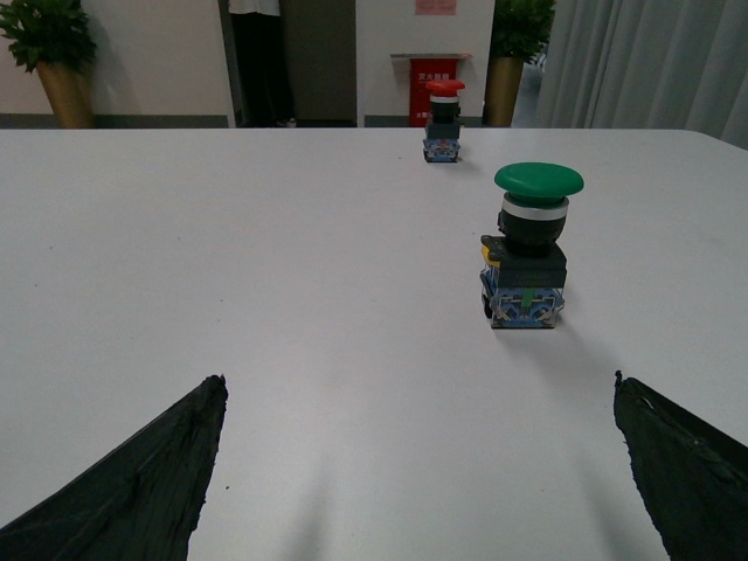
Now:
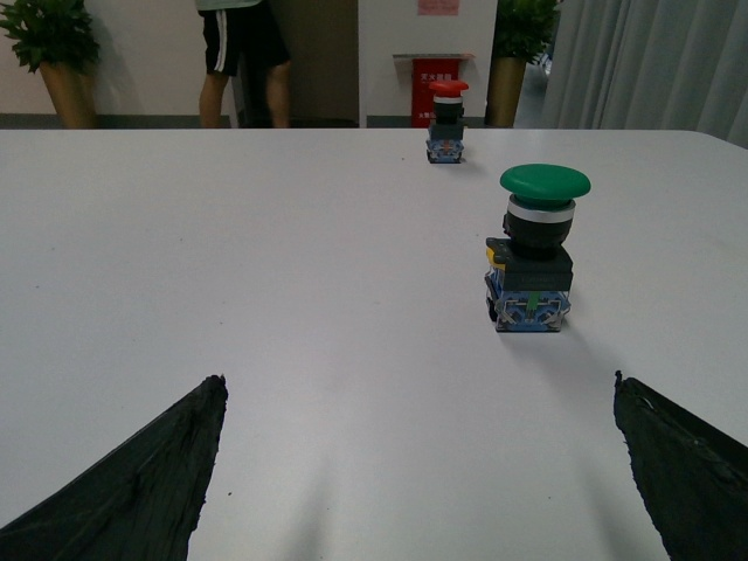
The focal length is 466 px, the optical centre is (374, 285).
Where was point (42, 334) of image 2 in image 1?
[41, 332]
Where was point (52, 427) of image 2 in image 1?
[51, 423]
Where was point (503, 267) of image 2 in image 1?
[497, 264]
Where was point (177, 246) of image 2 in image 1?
[174, 244]
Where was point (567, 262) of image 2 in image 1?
[561, 259]
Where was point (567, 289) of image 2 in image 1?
[561, 286]
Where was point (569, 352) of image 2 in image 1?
[564, 348]
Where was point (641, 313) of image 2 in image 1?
[634, 310]
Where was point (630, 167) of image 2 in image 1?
[625, 166]
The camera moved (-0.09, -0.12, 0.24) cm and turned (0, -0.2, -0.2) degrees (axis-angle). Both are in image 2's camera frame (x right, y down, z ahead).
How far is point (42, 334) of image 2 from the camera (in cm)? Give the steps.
Match in image 1: (41, 332)
Lens distortion: small
Corrected for the turn = (41, 332) rotated by (0, 0.2, 0.2) degrees = (43, 331)
Parallax in y = 331 - 334 = -3 px, too small to triangulate
Estimated depth ≈ 23.9 cm
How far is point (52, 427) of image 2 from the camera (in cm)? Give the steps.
Match in image 1: (51, 423)
Lens distortion: small
Corrected for the turn = (51, 423) rotated by (0, 0.2, 0.2) degrees = (53, 422)
Parallax in y = 422 - 427 = -5 px, too small to triangulate
Estimated depth ≈ 18.9 cm
